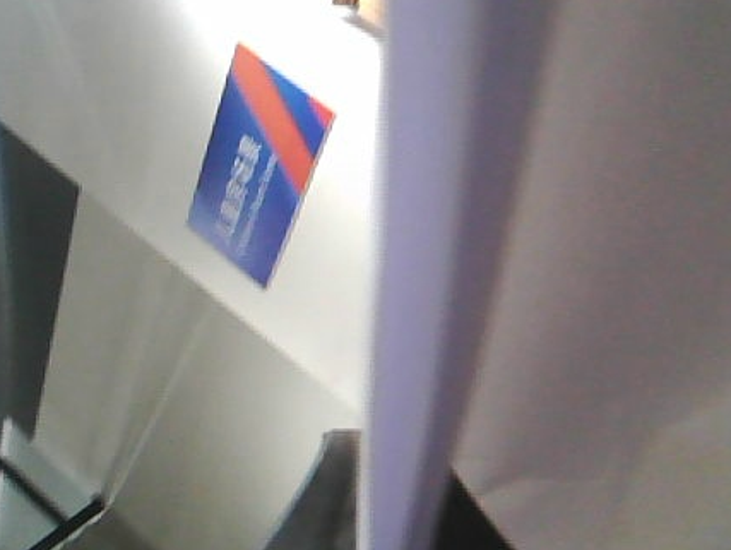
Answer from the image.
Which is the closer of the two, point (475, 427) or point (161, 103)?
point (475, 427)
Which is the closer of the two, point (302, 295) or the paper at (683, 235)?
the paper at (683, 235)
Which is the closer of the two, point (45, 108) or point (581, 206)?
point (581, 206)
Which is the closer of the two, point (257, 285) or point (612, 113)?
point (612, 113)
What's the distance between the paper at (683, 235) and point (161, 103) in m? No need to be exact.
1.8 m
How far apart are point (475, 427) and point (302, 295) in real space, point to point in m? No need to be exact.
1.6 m
